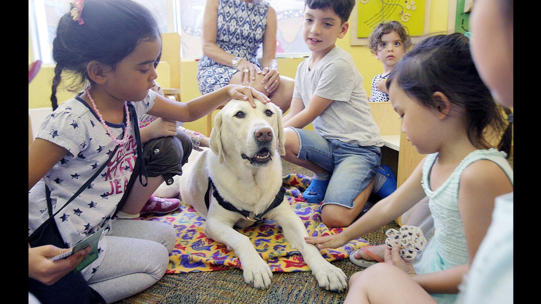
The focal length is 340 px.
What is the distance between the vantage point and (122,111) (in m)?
1.03

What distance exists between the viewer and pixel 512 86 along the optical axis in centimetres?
29

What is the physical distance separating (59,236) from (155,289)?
0.42 metres

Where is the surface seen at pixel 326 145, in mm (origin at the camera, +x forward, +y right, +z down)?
(1785, 295, -33)

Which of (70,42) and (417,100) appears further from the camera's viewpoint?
(70,42)

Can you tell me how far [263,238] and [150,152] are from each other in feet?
1.96

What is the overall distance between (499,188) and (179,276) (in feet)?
3.48

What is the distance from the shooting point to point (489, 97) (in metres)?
0.36

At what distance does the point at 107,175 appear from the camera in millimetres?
988

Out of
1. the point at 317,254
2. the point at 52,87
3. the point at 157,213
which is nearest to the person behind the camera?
the point at 52,87

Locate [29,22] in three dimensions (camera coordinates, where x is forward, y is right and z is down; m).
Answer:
(0.46, -0.33, -0.18)

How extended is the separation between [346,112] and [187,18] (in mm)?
1191

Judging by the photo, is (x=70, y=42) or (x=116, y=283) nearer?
(x=70, y=42)

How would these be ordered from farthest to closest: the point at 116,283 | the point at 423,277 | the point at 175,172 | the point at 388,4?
the point at 388,4, the point at 175,172, the point at 116,283, the point at 423,277

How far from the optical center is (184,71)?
3.32m

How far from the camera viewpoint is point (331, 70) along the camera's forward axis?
1716 millimetres

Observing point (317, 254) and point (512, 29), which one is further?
point (317, 254)

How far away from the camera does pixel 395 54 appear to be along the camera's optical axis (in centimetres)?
233

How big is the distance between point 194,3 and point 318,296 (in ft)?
2.94

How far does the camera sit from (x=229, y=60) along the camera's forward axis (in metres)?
2.12

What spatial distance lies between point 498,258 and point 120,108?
100 cm

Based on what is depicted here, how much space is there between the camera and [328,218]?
1560mm

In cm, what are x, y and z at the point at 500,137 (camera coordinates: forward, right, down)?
(36, 24, -2)
